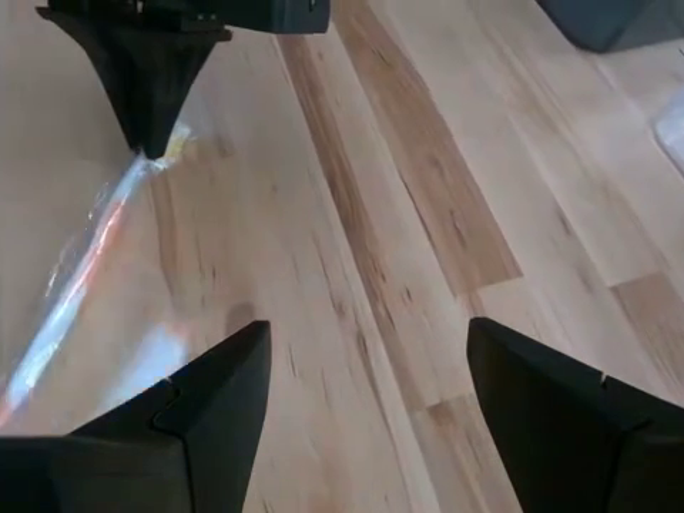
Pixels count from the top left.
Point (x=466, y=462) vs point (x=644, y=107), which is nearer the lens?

Point (x=466, y=462).

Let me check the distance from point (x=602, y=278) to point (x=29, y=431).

~11.6 inches.

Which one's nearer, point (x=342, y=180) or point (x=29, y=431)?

Point (x=29, y=431).

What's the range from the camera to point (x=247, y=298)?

~9.2 inches.

